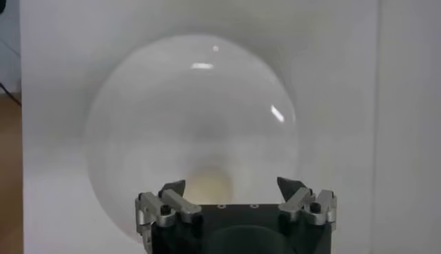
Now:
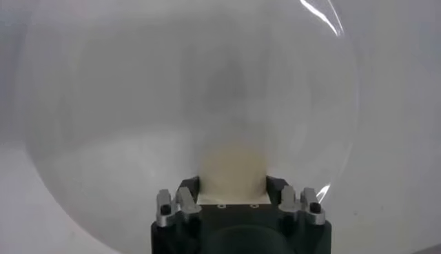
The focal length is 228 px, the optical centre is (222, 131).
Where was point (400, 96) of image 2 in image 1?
[328, 156]
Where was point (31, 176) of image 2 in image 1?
[75, 180]
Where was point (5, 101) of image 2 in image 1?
[71, 129]
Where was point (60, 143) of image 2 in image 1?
[102, 161]
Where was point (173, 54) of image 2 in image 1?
[183, 113]
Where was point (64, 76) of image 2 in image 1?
[113, 120]
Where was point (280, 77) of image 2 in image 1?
[249, 135]
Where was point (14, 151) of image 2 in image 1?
[68, 162]
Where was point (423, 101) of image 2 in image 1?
[343, 161]
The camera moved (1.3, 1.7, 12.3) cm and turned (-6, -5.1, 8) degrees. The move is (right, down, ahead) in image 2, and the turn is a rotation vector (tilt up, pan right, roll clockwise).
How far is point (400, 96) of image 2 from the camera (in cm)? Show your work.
In image 1: (328, 156)
Lens distortion: small
Corrected for the turn = (328, 156) rotated by (6, 5.1, -8) degrees = (354, 116)
Disparity in x = 354 - 400 = -46 px
Pixels from centre = 354 - 222 = 132 px
Depth = (focal length × move right - pixels from centre × move ahead) / disparity = (228 × 1.3 - 132 × 12.3) / (-46) = (296.4 - 1623.6) / (-46) = -1327.2 / (-46) = 28.9 cm
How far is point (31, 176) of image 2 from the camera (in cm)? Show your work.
In image 1: (75, 180)
Lens distortion: small
Corrected for the turn = (75, 180) rotated by (6, 5.1, -8) degrees = (111, 171)
Disparity in x = 111 - 31 = 80 px
Pixels from centre = 111 - 222 = -111 px
Depth = (focal length × move right - pixels from centre × move ahead) / disparity = (228 × 1.3 - (-111) × 12.3) / 80 = (296.4 - (-1365.3)) / 80 = 1661.7 / 80 = 20.8 cm
